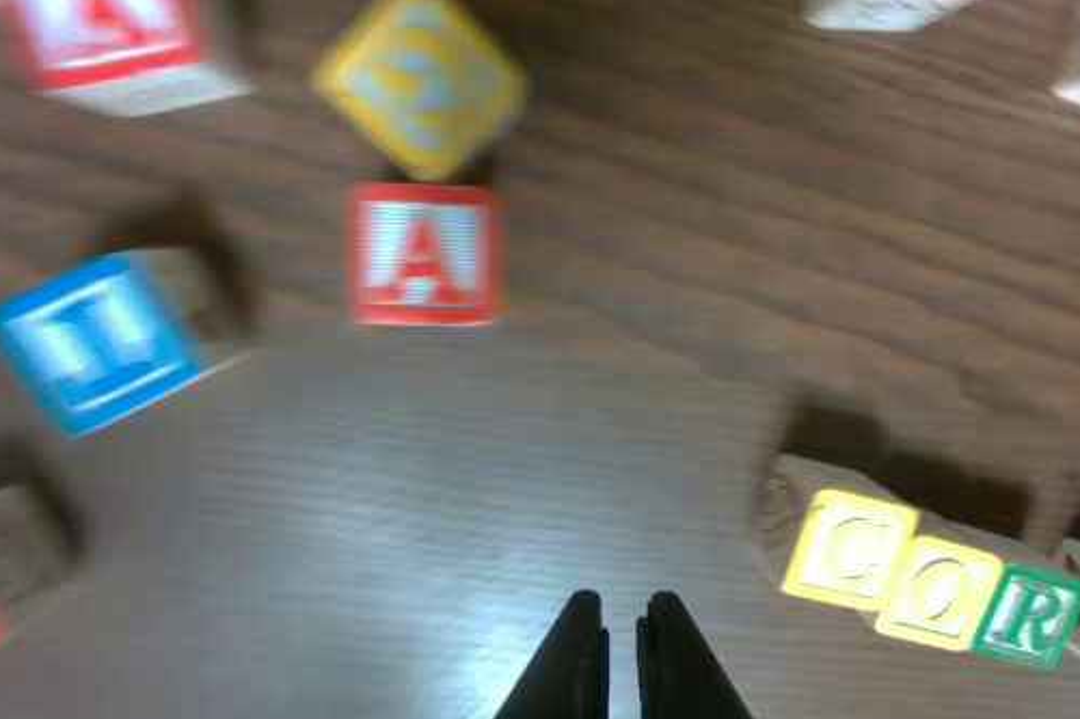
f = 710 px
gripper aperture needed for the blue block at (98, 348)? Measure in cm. 3.3 cm
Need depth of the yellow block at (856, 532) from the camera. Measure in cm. 18.4 cm
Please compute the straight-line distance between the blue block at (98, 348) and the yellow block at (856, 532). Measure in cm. 18.2 cm
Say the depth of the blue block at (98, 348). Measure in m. 0.146 m
